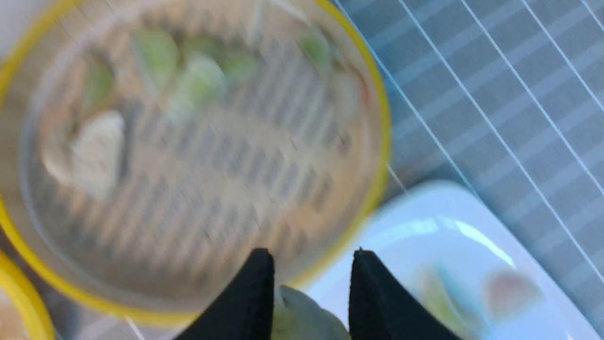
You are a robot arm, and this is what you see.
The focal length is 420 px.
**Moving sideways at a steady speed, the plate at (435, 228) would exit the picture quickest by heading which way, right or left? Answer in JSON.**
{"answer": "right"}

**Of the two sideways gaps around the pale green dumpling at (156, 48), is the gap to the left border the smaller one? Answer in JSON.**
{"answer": "yes"}

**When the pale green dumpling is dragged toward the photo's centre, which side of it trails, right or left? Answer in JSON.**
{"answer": "left"}

